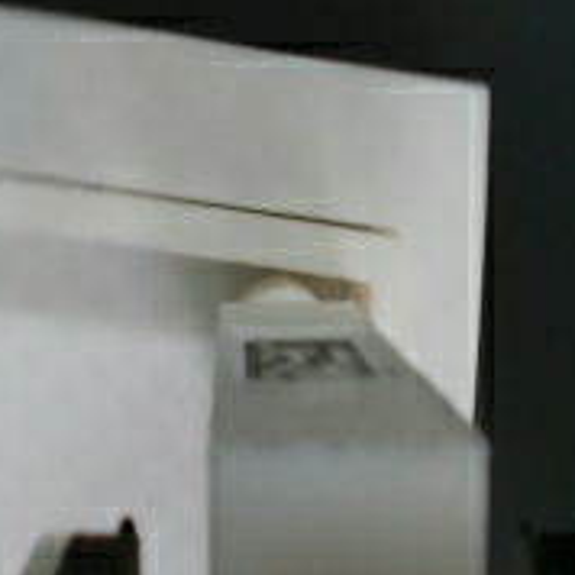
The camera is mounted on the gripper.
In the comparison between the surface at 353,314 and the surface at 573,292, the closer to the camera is the surface at 353,314.
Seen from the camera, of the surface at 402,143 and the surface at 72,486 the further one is the surface at 72,486.
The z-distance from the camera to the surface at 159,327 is 14.3 centimetres.
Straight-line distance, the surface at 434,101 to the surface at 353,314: 3.6 centimetres.
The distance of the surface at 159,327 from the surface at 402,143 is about 7.1 centimetres.
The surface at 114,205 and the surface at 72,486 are 5.5 centimetres apart.
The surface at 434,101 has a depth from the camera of 12.0 centimetres.
